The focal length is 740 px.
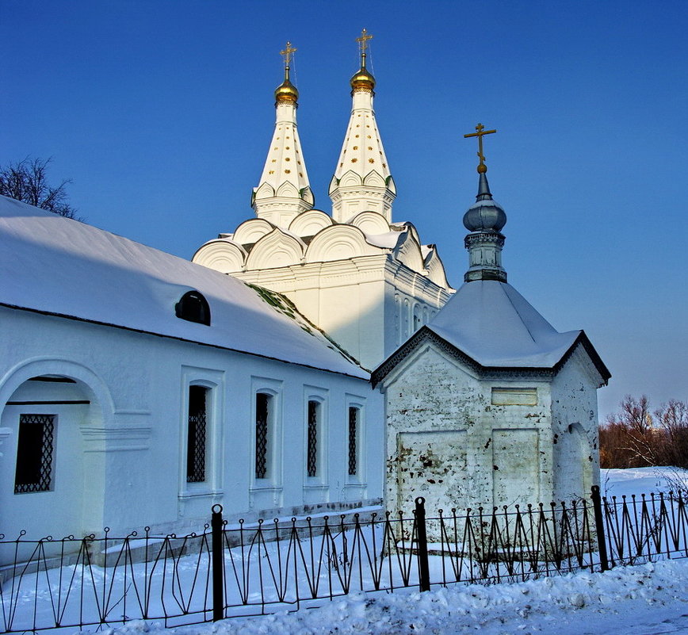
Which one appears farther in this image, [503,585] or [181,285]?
[181,285]

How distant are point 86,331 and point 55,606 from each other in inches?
171

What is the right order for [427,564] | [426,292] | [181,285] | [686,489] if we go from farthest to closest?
[426,292], [181,285], [686,489], [427,564]

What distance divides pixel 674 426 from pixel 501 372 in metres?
22.5

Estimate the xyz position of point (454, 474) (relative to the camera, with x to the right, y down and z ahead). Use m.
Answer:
(1.45, 2.05, 9.63)

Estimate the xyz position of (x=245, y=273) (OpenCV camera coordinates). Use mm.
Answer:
(-3156, -1419, 23562)

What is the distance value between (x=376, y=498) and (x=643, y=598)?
472 inches

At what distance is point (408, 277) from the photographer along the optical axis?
76.1ft

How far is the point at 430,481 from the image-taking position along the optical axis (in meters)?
9.77

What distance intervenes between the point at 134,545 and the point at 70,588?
2.68m

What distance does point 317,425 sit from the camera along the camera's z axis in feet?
56.5

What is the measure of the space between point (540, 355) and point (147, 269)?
860 cm

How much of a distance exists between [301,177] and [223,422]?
14523mm

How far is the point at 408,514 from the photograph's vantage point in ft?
32.3

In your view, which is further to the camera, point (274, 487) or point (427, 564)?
point (274, 487)

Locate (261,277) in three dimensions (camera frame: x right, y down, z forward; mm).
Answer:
(-2590, -1276, 23266)

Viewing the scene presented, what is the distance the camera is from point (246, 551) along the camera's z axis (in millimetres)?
12461

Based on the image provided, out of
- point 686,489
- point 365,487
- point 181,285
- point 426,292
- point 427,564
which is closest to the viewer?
point 427,564

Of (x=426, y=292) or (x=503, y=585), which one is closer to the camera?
(x=503, y=585)

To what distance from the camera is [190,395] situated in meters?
13.5

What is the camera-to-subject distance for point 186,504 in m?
12.8

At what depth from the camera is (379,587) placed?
7.76 meters

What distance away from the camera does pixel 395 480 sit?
10.0 m
